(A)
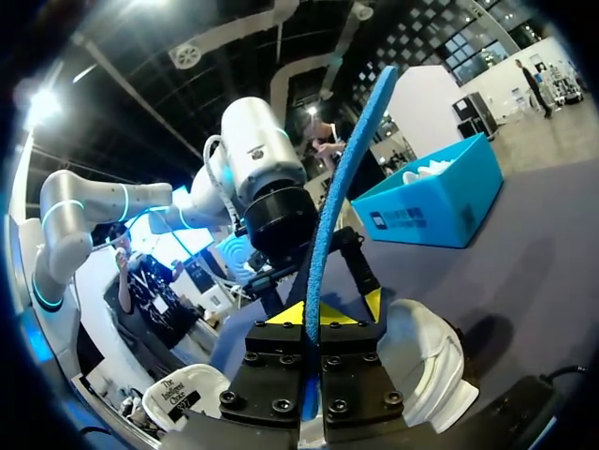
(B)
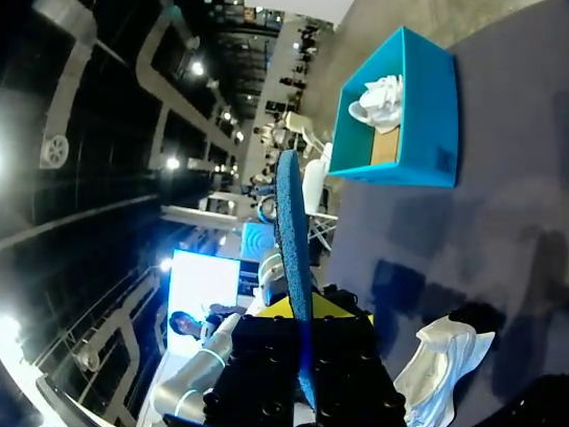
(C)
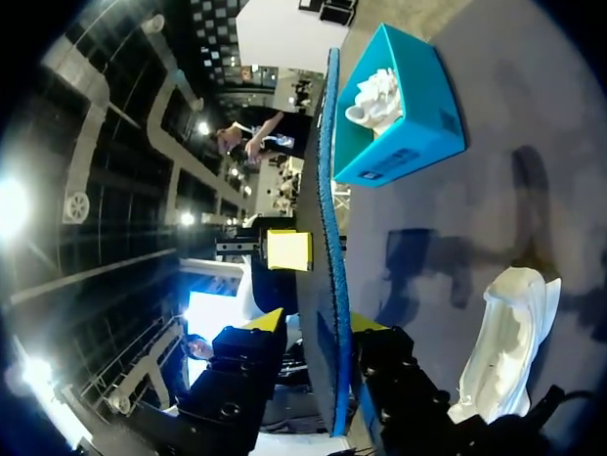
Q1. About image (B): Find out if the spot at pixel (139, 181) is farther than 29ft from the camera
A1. No.

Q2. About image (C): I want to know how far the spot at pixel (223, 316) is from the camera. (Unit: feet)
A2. About 5.2ft.

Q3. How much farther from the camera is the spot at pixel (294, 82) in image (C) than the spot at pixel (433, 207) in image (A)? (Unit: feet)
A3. 17.2ft.

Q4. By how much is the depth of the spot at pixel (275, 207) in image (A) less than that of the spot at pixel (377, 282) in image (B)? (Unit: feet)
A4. 1.1ft.

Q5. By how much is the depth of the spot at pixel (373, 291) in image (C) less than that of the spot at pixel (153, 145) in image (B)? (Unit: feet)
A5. 13.9ft.

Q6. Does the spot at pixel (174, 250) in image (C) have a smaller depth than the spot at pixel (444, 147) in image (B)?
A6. No.

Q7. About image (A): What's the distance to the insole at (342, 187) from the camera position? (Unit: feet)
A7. About 0.3ft.

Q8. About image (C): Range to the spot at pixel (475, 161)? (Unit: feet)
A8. About 0.8ft.

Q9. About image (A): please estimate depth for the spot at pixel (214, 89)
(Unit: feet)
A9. About 12.1ft.

